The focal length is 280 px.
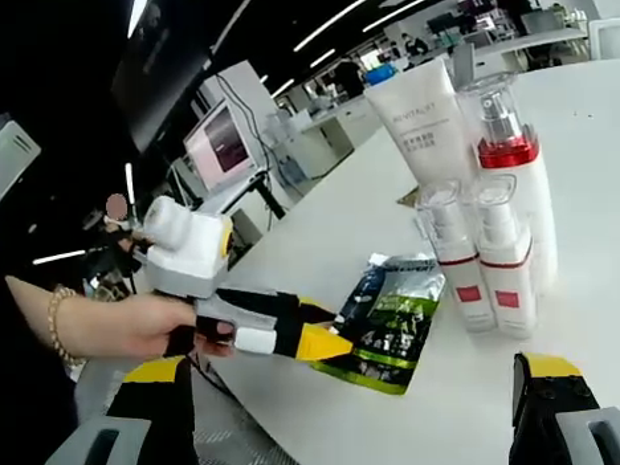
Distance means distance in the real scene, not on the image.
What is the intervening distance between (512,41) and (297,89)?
4.151m

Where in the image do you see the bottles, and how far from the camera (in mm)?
(494, 249), 120 mm

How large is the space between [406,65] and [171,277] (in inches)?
123.71

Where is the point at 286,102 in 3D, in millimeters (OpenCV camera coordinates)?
(-530, -2594, 5212)

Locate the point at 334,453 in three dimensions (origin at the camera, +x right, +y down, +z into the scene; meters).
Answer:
(0.012, 0.170, 0.166)

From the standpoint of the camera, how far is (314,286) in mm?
381

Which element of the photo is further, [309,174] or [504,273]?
[309,174]

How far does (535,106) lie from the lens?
41.3cm

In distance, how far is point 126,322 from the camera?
0.195 m

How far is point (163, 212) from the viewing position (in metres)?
0.194

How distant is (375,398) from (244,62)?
5.035 metres

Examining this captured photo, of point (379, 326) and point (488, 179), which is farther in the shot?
point (379, 326)

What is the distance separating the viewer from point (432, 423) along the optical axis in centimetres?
14.5

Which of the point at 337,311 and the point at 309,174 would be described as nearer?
the point at 337,311

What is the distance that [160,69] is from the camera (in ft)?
2.047

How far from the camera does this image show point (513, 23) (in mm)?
1998

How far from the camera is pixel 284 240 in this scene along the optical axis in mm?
599

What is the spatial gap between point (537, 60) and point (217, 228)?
347.1 centimetres
